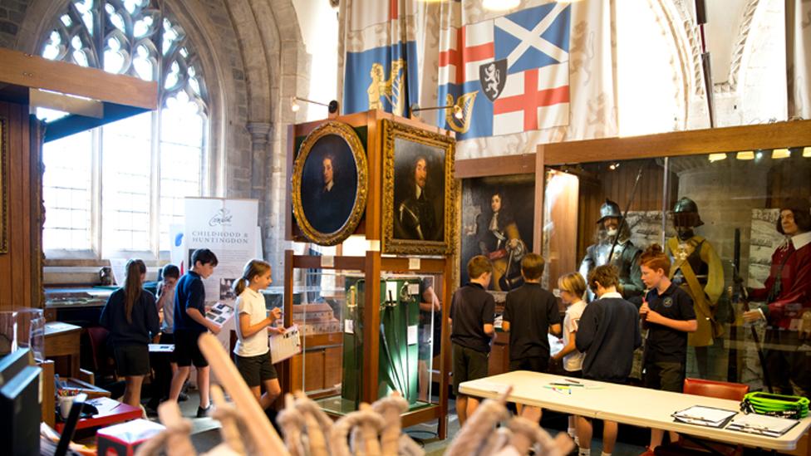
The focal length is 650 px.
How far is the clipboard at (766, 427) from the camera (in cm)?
318.9
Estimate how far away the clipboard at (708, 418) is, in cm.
330.1
